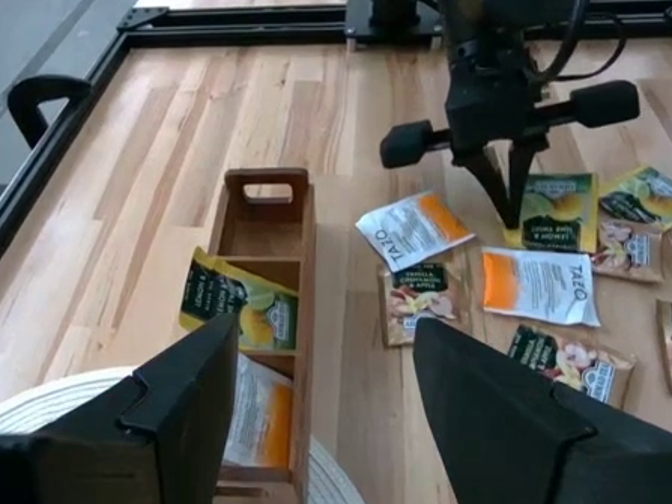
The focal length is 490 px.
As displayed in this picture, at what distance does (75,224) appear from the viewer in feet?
1.467

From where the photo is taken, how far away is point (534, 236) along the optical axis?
0.426 m

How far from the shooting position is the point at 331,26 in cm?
64.9

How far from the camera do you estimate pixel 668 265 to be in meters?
0.408

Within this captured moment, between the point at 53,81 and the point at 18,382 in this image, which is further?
the point at 53,81

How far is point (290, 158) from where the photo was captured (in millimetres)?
502

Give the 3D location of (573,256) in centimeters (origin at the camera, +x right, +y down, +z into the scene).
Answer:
(19.0, 0.4, 41.0)

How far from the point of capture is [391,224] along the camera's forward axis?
433 millimetres

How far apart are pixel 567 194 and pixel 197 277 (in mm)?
335

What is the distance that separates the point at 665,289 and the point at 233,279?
12.92 inches

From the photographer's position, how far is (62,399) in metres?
0.334

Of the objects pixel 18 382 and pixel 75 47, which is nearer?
pixel 18 382

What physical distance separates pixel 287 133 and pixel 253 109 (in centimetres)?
6.5

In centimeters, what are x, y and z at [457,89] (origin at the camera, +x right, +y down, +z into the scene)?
(9.0, -12.2, 37.6)

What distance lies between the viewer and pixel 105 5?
2.656 metres

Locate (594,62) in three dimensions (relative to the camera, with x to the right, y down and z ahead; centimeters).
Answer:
(30.2, -22.3, 60.0)

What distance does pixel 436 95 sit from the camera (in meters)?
0.567

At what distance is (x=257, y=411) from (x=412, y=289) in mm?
162

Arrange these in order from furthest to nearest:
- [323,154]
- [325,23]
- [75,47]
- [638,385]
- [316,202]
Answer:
[75,47] > [325,23] > [323,154] > [316,202] > [638,385]

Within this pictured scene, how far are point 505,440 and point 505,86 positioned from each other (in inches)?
13.31

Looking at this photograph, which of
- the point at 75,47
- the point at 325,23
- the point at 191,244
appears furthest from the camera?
the point at 75,47

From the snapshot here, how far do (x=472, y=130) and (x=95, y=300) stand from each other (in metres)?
0.330

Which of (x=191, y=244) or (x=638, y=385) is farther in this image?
(x=191, y=244)
